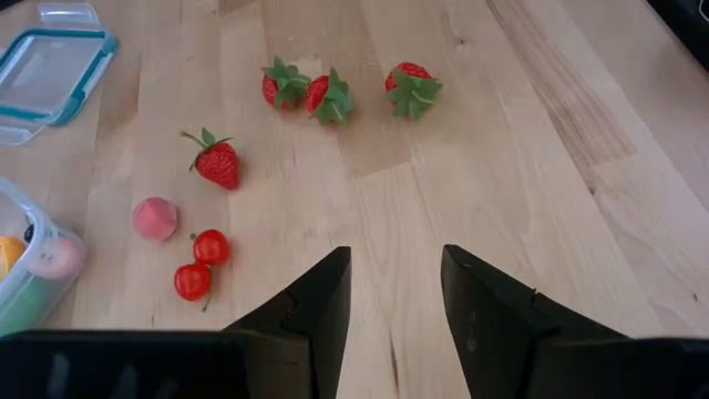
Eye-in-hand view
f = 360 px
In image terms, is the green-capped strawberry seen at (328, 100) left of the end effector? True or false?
True
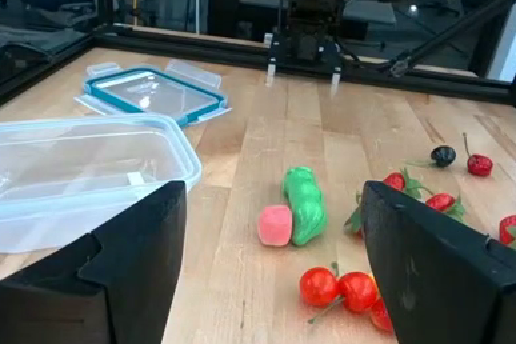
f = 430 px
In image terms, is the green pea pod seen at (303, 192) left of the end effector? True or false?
False
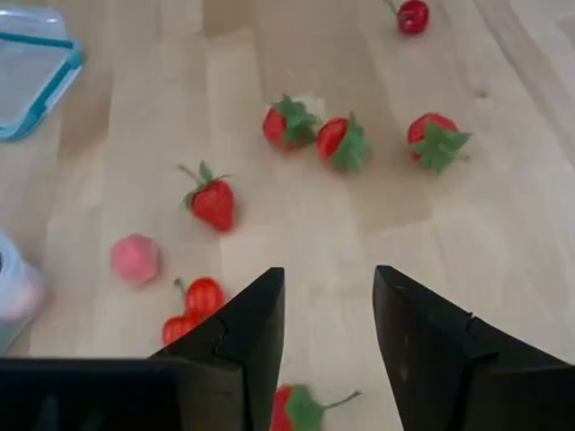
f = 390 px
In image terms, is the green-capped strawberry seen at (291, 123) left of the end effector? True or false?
True
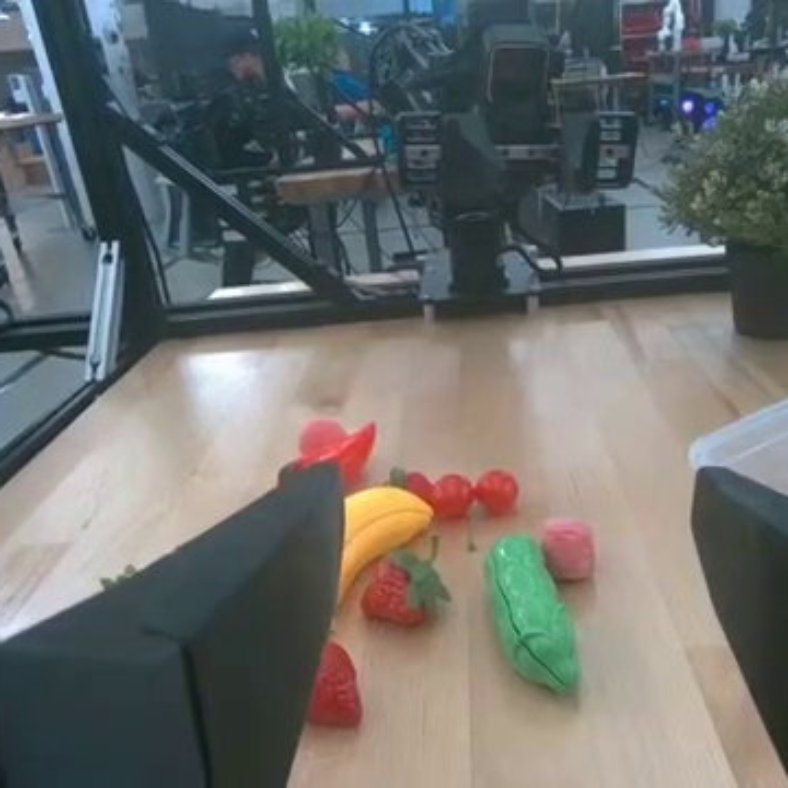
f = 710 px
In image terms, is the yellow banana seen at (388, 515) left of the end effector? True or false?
True
